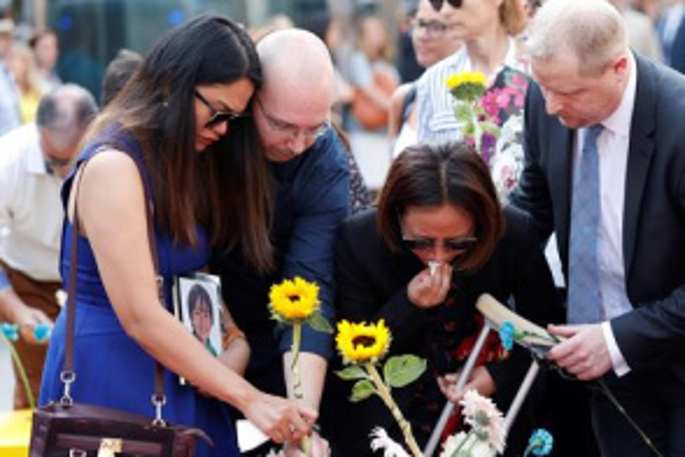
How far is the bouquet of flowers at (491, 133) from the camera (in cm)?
555.5
